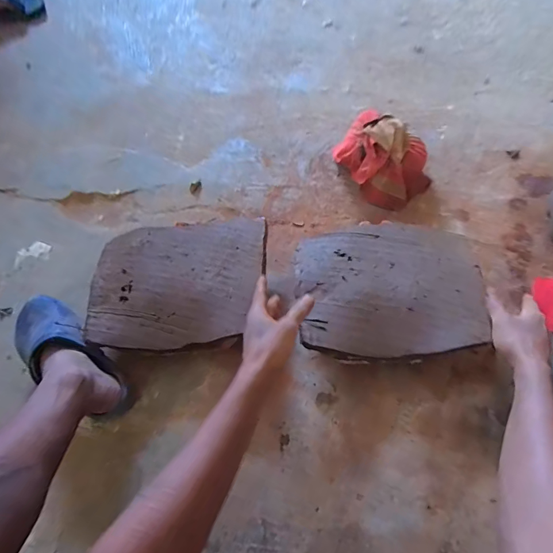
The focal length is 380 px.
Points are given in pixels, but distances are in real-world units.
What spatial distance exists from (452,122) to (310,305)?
64.1 cm

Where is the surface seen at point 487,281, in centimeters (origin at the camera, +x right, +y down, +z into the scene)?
(40.8, 1.2, 69.1)

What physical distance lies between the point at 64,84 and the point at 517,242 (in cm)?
117.5

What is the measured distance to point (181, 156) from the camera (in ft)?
3.069

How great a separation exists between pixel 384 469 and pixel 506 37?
3.558 feet

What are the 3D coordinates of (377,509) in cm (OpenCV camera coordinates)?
(15.4, 35.4, 52.6)

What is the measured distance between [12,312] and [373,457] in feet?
2.459

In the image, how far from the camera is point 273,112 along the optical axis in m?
0.983

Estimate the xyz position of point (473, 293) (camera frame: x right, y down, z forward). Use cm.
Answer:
(33.2, 3.0, 60.1)

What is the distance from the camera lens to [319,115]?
92.6 cm

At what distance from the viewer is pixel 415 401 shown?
1.930ft

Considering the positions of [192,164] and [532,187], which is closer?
[532,187]

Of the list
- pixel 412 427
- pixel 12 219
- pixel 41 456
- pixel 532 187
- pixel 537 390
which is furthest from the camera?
pixel 12 219

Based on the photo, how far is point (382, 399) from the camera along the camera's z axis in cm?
60.2

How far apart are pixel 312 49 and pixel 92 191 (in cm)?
66.9

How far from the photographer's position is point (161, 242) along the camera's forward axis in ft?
2.461

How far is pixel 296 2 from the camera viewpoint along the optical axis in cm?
114.9

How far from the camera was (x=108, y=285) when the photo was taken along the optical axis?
71.2 centimetres

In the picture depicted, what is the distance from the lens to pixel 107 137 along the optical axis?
0.981m

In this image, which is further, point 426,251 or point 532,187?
point 532,187

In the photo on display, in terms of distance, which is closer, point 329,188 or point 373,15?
point 329,188

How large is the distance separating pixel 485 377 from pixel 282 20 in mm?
1071

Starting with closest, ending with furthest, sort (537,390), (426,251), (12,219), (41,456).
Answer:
1. (537,390)
2. (41,456)
3. (426,251)
4. (12,219)
